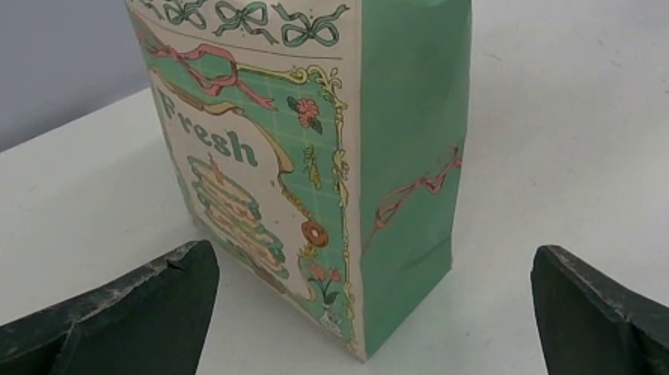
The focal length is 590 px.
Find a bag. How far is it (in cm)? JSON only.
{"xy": [311, 109], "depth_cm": 29.1}
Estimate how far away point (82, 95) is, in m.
0.663
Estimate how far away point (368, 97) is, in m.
0.276
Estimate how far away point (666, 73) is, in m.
0.641
